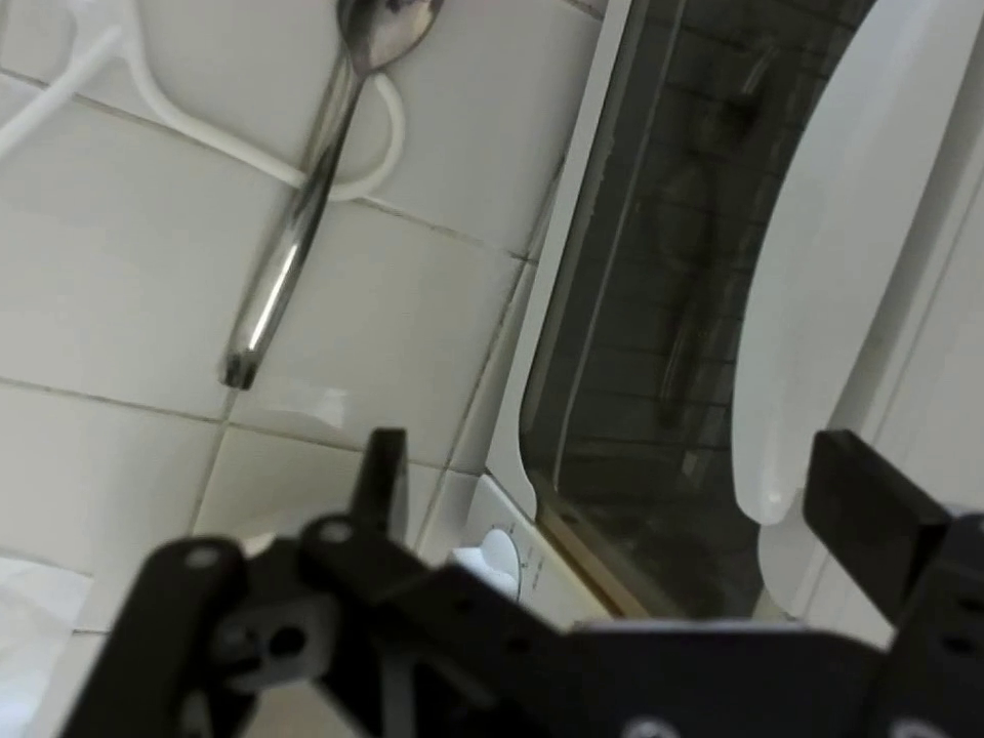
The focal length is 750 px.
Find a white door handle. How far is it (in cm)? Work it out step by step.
Location: (865, 155)
Edges: (770, 221), (893, 269)
Span in the image = √((893 - 770)² + (269 - 221)²) = 132 px
Real span ≈ 2.8 cm
Depth = focal length × real span / span in the image = 750 × 2.8 / 132 = 15.9 cm
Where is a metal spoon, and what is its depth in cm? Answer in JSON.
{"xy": [369, 39], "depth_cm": 28.5}
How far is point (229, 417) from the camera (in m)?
0.333
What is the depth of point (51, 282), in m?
0.289
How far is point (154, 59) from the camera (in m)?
0.277
